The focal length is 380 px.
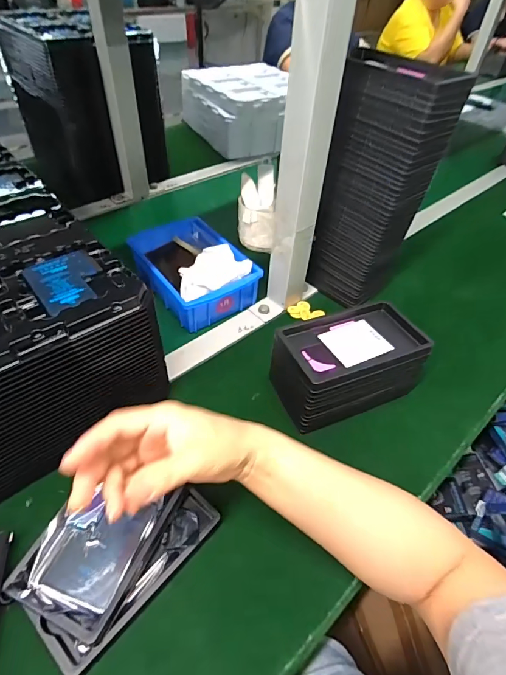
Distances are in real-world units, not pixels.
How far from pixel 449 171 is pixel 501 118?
251 mm

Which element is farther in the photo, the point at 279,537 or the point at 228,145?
the point at 228,145

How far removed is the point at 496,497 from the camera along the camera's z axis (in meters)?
0.67

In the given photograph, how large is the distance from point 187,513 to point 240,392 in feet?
0.52

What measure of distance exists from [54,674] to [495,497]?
0.70 m

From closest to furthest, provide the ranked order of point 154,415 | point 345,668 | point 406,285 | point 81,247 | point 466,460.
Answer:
point 154,415, point 81,247, point 345,668, point 406,285, point 466,460

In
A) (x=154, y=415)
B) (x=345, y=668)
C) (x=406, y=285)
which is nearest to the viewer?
(x=154, y=415)

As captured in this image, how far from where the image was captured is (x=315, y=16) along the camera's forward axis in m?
0.35

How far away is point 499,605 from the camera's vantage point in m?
0.26

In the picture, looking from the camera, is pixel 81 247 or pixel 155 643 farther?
pixel 81 247

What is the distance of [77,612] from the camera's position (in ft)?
1.00

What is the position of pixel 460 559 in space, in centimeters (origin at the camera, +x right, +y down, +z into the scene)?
(16.9, 18.0, 31.1)

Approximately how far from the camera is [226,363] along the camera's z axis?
522 millimetres

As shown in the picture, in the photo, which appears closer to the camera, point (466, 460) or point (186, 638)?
point (186, 638)

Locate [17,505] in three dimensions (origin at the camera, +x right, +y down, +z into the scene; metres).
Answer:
(-0.233, 0.166, 0.379)

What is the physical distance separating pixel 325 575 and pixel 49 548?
0.24 metres

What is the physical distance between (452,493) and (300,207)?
55.7cm

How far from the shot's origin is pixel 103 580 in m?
0.32

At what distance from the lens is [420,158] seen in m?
0.45

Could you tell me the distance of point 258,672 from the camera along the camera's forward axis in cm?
29.9

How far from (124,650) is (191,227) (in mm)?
574

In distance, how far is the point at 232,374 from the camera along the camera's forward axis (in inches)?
20.06

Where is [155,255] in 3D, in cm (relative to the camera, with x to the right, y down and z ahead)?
(-16.0, -13.5, 62.7)
